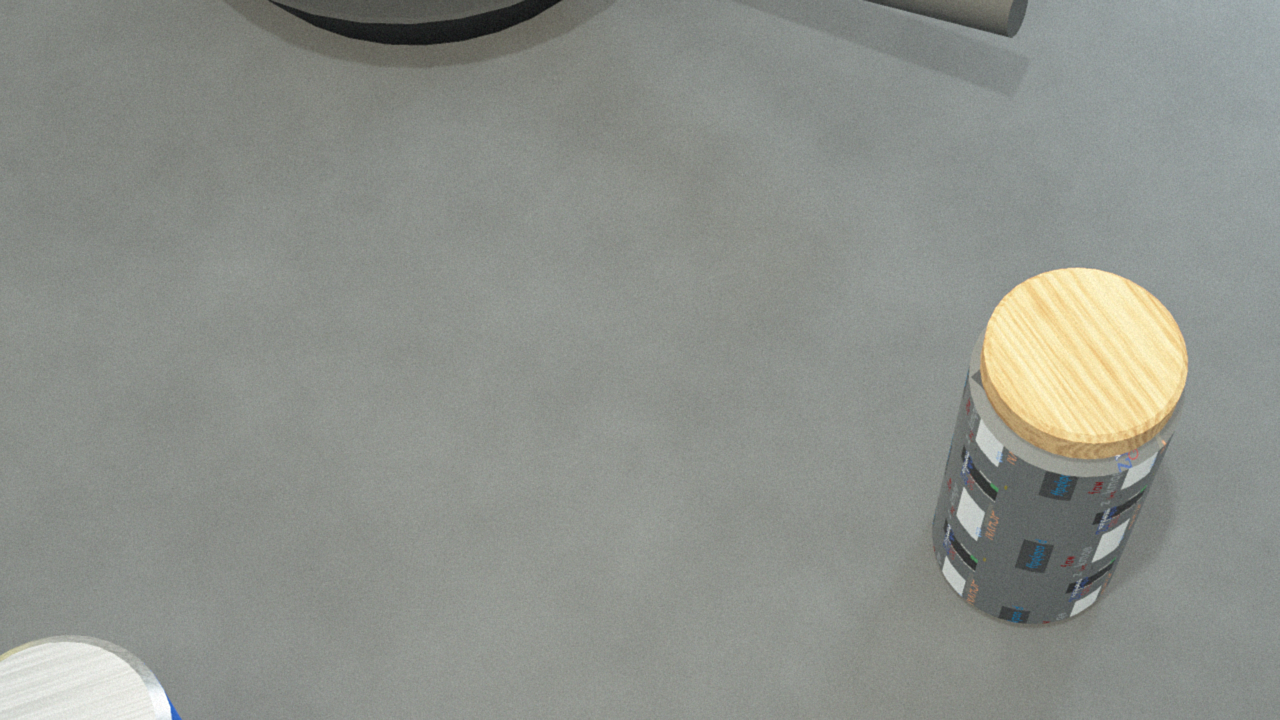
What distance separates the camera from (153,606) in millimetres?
795

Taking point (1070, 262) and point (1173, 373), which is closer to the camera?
point (1173, 373)

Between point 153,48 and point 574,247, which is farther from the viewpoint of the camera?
point 153,48

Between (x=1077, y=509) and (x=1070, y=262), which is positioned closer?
(x=1077, y=509)

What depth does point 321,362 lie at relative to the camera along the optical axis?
0.846 metres

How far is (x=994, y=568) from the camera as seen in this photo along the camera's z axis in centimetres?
74.7

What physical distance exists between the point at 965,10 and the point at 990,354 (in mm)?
222

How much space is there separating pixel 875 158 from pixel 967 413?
0.218m

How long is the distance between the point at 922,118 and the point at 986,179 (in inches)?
1.59

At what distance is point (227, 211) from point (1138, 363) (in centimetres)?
40.0

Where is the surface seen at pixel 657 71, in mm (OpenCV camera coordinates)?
(8, -126, 915)

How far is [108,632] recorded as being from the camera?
0.790m

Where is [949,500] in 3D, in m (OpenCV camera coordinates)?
(0.110, 0.050, 0.750)

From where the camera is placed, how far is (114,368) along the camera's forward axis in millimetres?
847

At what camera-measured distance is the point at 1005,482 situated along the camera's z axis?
0.694 m

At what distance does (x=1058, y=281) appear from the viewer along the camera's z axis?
0.684 metres

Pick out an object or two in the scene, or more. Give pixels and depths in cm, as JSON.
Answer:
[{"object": "jar", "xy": [1057, 443], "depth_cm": 66.2}]

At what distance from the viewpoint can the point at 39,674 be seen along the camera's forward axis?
66.5 cm
